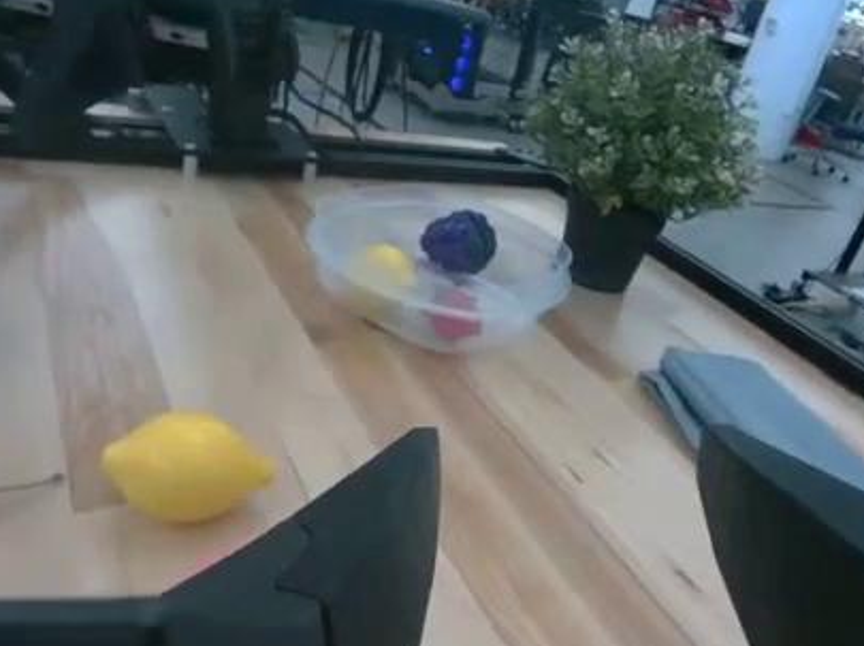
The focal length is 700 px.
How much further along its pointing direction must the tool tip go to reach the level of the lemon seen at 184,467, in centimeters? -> 12.9 cm more.
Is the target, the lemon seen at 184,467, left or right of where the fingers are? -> Going by the photo, left.
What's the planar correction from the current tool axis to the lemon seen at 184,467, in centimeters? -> Move the gripper 13.2 cm left and 8.3 cm down.
